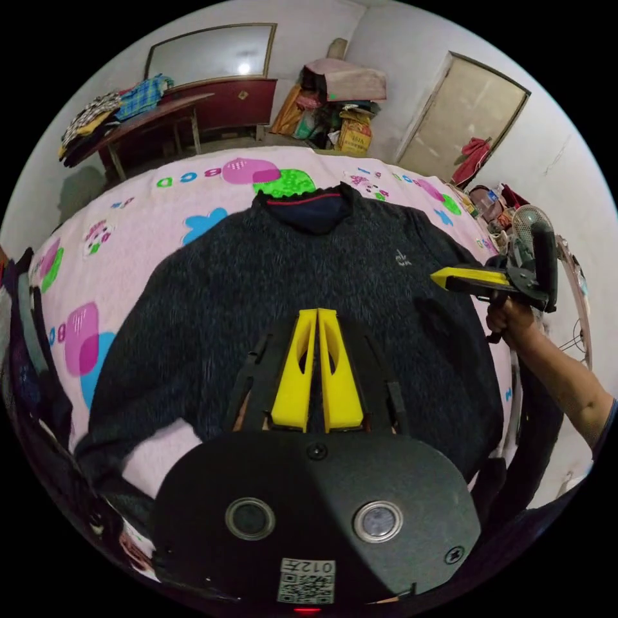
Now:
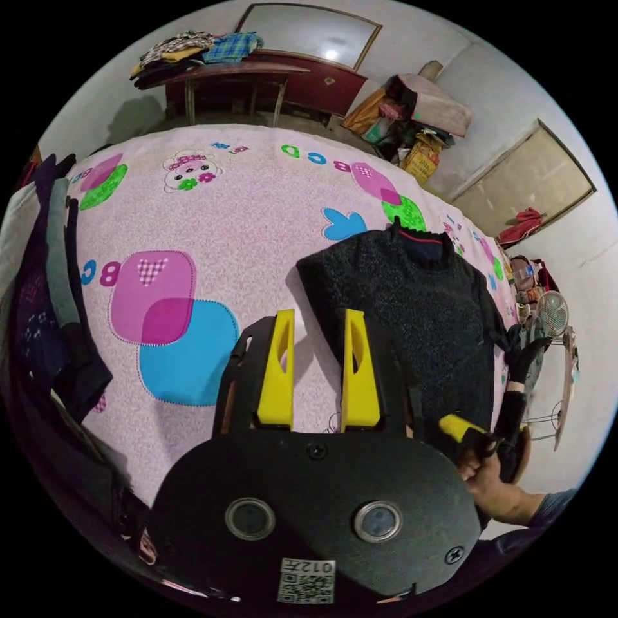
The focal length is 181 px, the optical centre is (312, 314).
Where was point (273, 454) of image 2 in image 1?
on the gripper
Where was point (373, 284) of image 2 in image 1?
[227, 267]
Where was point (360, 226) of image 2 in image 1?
[222, 218]
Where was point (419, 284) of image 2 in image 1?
[297, 245]
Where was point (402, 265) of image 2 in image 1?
[269, 234]
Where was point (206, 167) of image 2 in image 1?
[106, 228]
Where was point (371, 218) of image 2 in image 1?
[237, 205]
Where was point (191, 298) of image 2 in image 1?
[97, 333]
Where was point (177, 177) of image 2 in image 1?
[89, 245]
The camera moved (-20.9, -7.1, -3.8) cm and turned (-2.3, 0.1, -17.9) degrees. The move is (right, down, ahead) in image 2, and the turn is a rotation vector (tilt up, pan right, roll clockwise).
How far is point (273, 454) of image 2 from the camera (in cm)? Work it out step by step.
In image 1: it moves with the camera, so can't triangulate
Depth by eye ≈ 4.6 cm
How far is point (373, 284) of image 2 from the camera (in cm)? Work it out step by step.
In image 1: (227, 267)
Lens distortion: too large to triangulate
Depth by eye ≈ 29.9 cm
